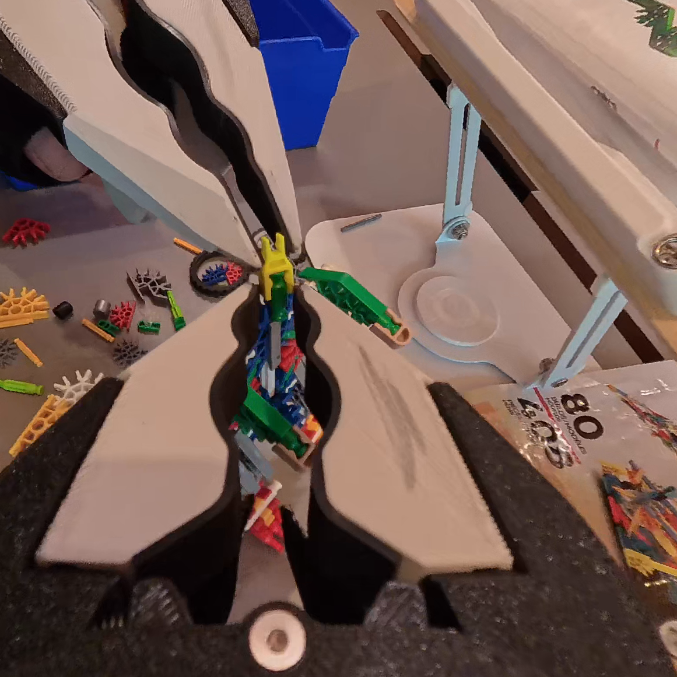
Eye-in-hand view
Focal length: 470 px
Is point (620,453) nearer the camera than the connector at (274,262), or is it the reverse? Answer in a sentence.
Of point (620,453) and the connector at (274,262), the one in front from the camera's view is the connector at (274,262).
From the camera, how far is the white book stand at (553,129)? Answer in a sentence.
The distance between the lens and the white book stand at (553,129) is 0.185 metres.
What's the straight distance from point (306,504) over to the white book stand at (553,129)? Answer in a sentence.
The 3D distance between point (306,504) and the white book stand at (553,129) comes to 0.210 metres.
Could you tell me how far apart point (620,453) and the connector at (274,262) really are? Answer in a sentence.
The vector from point (620,453) to the connector at (274,262) has a length of 0.282 metres.
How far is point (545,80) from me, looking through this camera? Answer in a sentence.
Point (545,80) has a depth from the camera of 0.210 metres.
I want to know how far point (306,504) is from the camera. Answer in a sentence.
Point (306,504) is at a depth of 0.262 metres.
